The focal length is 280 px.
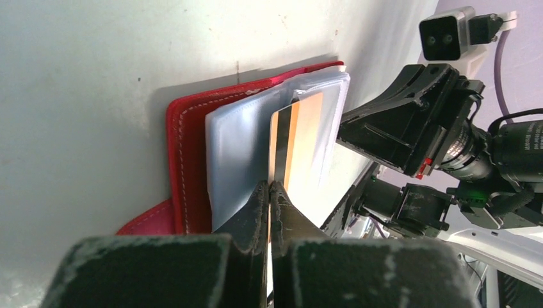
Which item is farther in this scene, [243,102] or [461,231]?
[461,231]

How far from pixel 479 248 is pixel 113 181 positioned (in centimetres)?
52.9

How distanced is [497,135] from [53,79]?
0.334 m

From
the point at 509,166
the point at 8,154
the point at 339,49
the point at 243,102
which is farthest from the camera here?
the point at 509,166

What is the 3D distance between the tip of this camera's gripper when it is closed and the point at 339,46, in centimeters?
12.5

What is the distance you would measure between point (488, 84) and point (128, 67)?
2.465 ft

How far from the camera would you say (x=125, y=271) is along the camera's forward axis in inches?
1.23

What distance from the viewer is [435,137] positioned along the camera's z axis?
9.19 inches

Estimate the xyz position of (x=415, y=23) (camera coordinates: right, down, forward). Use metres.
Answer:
(0.230, -0.211, 0.437)

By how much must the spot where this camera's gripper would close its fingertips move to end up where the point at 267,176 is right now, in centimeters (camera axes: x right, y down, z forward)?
(-0.2, -0.6, 0.4)

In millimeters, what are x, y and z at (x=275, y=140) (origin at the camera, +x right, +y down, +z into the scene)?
(1, -7, 137)

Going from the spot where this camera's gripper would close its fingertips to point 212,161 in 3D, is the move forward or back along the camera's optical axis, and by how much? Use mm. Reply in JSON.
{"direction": "back", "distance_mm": 38}

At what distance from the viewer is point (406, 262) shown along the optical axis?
0.032 metres

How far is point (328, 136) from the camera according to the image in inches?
7.89

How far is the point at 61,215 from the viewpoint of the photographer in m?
0.077

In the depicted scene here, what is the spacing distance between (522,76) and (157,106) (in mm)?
758

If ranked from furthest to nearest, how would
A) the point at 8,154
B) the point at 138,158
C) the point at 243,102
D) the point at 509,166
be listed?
1. the point at 509,166
2. the point at 243,102
3. the point at 138,158
4. the point at 8,154

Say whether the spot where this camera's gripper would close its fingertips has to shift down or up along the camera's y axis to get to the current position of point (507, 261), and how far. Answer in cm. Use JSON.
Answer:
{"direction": "down", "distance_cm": 14.3}

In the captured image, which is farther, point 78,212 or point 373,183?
point 373,183

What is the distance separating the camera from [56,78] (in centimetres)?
6.5

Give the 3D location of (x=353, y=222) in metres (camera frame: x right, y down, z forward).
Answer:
(0.176, 0.146, 0.596)

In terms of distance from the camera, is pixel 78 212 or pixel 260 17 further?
pixel 260 17

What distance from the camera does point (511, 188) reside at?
27.8cm

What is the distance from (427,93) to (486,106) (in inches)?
20.70

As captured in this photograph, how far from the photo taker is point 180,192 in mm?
109

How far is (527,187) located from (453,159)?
0.075 metres

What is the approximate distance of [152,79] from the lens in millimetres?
86
